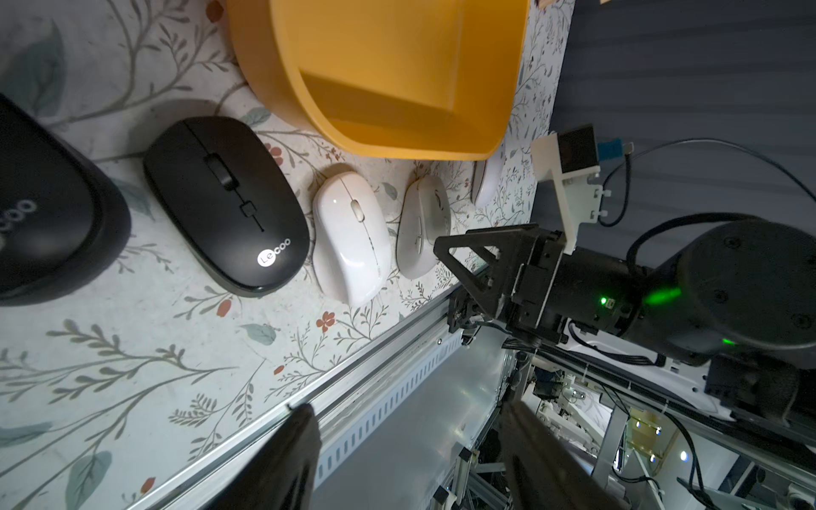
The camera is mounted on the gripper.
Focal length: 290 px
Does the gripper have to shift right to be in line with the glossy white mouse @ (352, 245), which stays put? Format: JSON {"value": false}
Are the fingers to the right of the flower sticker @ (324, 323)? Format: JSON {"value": true}
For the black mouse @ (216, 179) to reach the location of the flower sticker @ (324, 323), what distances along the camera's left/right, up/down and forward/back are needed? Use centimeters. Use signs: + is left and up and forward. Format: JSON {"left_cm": -2.0, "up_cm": -8.8, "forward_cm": 10.8}
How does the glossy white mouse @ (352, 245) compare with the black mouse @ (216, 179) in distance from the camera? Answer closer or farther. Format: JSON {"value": "farther"}
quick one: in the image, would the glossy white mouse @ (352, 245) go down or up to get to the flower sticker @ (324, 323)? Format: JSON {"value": "down"}
